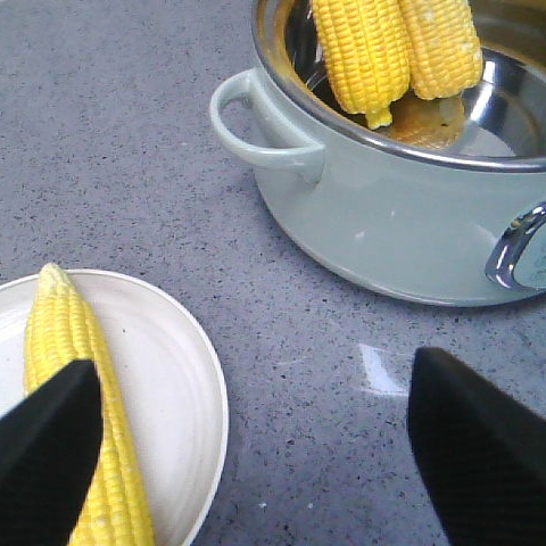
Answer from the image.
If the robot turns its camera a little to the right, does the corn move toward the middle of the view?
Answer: yes
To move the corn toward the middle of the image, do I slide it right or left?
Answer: left
